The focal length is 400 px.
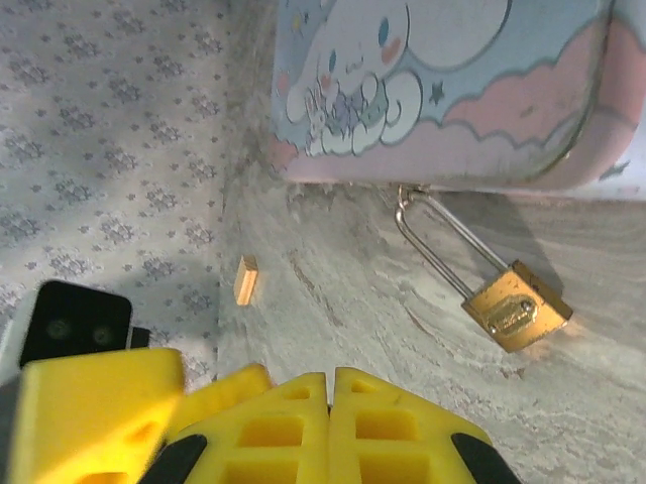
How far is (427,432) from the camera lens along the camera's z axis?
0.064m

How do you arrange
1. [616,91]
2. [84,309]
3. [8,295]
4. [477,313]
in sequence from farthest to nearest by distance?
[8,295] → [84,309] → [477,313] → [616,91]

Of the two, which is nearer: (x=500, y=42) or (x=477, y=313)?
(x=500, y=42)

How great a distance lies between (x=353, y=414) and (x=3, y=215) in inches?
27.25

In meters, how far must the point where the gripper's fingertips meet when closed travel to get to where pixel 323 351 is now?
0.223

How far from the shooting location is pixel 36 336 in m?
0.159

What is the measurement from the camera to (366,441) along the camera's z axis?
0.202 ft

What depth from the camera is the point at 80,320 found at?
0.566ft

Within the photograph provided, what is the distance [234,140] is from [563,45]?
58.0 centimetres

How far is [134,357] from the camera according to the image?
99 millimetres

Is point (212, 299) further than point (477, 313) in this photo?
Yes

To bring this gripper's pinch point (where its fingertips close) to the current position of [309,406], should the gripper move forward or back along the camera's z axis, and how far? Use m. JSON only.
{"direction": "back", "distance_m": 0.020}

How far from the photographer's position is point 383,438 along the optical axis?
74mm

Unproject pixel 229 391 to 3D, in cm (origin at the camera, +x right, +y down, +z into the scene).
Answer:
(-3.0, 4.8, 12.5)

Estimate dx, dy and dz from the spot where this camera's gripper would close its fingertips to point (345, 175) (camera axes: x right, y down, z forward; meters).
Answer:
(0.006, -0.059, 0.045)

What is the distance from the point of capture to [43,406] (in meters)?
0.089

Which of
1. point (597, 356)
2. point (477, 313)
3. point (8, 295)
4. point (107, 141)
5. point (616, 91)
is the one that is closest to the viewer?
point (616, 91)

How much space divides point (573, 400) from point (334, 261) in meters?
0.187

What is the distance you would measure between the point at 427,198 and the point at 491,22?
130 mm

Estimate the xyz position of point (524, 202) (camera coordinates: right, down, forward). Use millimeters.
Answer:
(80, -16, 157)

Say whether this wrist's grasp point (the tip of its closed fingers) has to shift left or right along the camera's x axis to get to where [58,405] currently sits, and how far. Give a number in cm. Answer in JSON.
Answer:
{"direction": "left", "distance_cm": 6.2}

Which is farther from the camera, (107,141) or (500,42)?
(107,141)

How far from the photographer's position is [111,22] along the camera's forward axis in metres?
0.640

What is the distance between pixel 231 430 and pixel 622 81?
86mm

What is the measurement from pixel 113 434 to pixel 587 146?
11.2 cm

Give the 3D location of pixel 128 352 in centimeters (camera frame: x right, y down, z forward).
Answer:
(-5.0, 2.8, 10.0)

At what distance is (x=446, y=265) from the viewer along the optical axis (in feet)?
0.639
